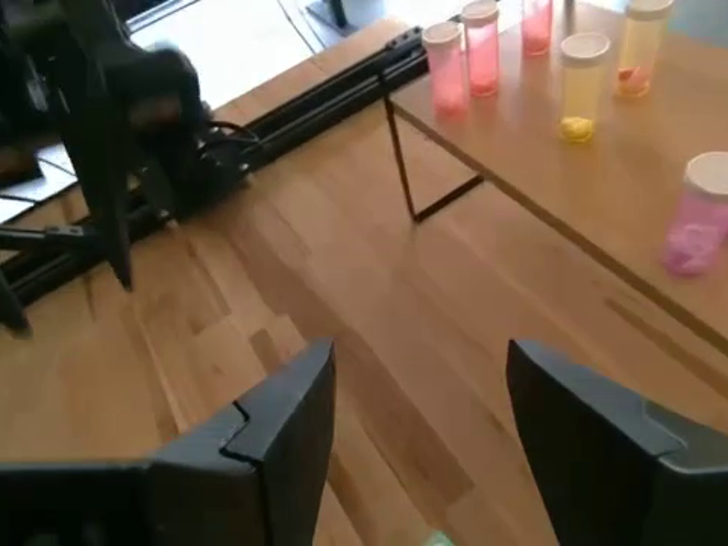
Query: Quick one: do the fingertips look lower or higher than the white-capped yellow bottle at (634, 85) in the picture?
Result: Lower.
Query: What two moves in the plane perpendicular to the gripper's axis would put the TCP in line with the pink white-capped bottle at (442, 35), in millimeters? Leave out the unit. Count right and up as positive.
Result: (27, 89)
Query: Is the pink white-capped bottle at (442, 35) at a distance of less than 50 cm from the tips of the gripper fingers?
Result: Yes.
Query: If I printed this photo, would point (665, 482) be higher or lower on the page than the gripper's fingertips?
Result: Lower.
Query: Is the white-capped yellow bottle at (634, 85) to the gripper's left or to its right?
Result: right
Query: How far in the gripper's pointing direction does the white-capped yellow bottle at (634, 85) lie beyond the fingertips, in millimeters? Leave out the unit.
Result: 264
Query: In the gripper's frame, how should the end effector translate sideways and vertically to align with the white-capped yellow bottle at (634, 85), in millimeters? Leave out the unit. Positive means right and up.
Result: (161, 59)
